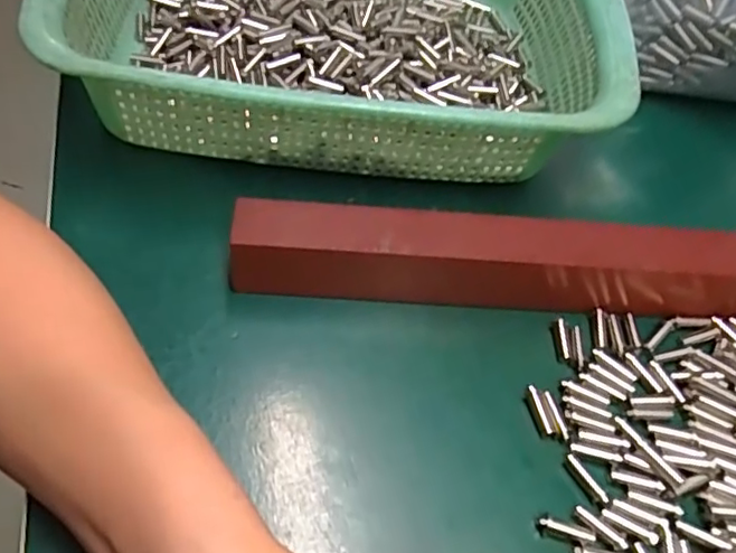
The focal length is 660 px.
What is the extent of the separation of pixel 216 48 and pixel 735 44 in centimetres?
29.9

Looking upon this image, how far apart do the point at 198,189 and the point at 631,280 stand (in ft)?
0.714

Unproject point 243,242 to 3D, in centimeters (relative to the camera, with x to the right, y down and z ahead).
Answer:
(-5.3, -1.4, 27.5)

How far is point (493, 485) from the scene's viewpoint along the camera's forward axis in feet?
0.886

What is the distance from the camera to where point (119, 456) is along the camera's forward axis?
7.56 inches

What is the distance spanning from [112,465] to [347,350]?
12.2 centimetres

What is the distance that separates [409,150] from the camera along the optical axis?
1.057 feet

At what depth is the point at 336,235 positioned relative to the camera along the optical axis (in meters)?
0.281

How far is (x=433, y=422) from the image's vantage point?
281 mm

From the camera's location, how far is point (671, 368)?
1.008 feet

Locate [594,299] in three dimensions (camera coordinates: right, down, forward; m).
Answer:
(0.107, 0.010, 0.318)

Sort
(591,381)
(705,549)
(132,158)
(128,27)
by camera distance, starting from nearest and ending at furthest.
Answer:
(705,549) < (591,381) < (132,158) < (128,27)

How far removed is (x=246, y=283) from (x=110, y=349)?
9.0 cm

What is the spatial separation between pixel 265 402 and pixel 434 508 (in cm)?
7.8

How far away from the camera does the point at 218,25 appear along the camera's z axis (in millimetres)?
378

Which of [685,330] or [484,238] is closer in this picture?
[484,238]

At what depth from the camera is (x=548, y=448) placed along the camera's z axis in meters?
0.281

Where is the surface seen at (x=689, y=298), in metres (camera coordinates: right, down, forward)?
(0.156, 0.010, 0.328)

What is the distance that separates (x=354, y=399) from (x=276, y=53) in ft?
0.626

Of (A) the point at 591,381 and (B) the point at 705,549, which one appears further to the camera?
(A) the point at 591,381

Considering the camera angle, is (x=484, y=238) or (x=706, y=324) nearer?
(x=484, y=238)

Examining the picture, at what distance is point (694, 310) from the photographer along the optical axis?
32.7cm

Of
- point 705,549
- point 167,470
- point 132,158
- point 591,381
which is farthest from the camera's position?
point 132,158
